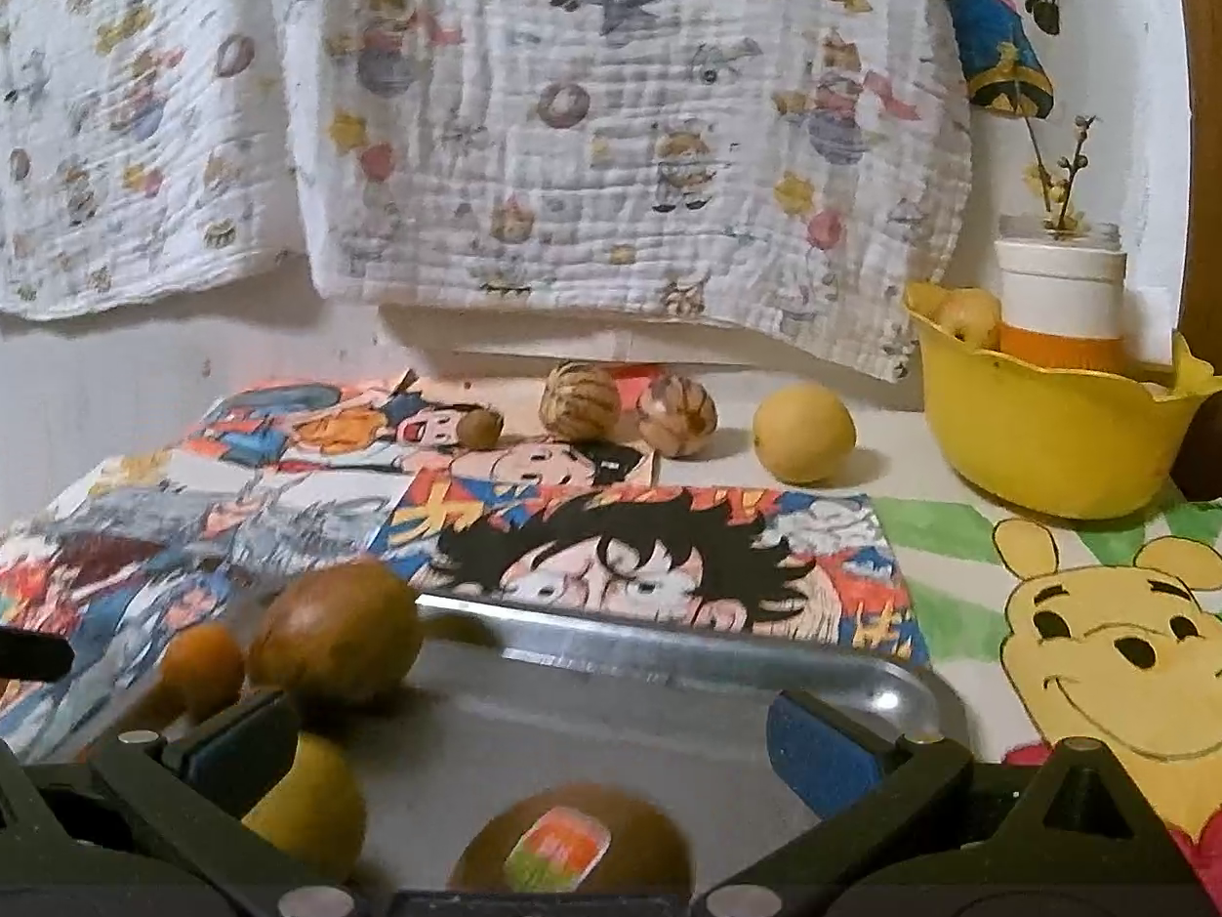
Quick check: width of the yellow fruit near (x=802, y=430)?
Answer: 57mm
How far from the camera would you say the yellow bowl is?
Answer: 300mm
